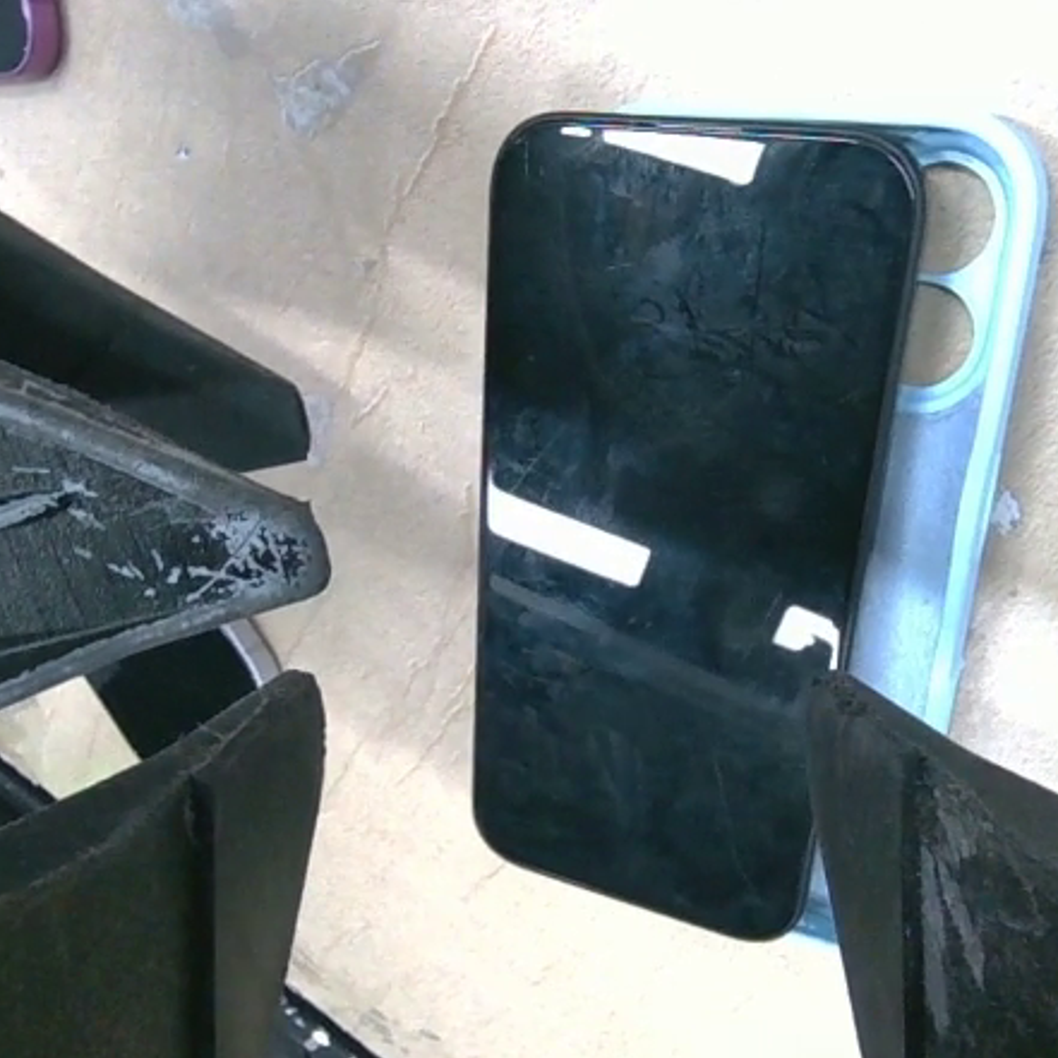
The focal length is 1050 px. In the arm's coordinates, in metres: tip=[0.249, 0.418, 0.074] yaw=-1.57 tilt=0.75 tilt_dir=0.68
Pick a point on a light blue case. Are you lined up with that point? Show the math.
Light blue case: pixel (948, 425)
Spot straight below the gripper: (700, 596)
Gap right in the image ≈ 0.037 m
Gap up in the image ≈ 0.032 m
Image right, in the arm's axes = (cos(yaw), sin(yaw)) = (cos(-1.57), sin(-1.57)) = (0.001, -1.000)
Image up, in the arm's axes = (-sin(yaw), cos(yaw)) = (1.000, 0.001)
Move = gap right × image right + gap up × image up = 0.037 × (0.001, -1.000) + 0.032 × (1.000, 0.001) = (0.032, -0.037) m
Target = tip + move = (0.249, 0.418) + (0.032, -0.037) = (0.281, 0.381) m
Length of the move = √(0.032² + (-0.037)²) = 0.049 m
Lined up (within 0.02 m)? 0.049 ≥ 0.02, so no
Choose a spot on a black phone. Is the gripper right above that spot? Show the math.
Black phone: pixel (701, 267)
Spot straight below the gripper: (700, 596)
Gap right in the image ≈ -0.001 m
Gap up in the image ≈ 0.056 m
Image right, in the arm's axes = (cos(yaw), sin(yaw)) = (cos(-1.57), sin(-1.57)) = (0.001, -1.000)
Image up, in the arm's axes = (-sin(yaw), cos(yaw)) = (1.000, 0.001)
Move = gap right × image right + gap up × image up = -0.001 × (0.001, -1.000) + 0.056 × (1.000, 0.001) = (0.056, 0.001) m
Target = tip + move = (0.249, 0.418) + (0.056, 0.001) = (0.305, 0.419) m
Length of the move = √(0.056² + 0.001²) = 0.056 m
Lined up (within 0.02 m)? 0.056 ≥ 0.02, so no
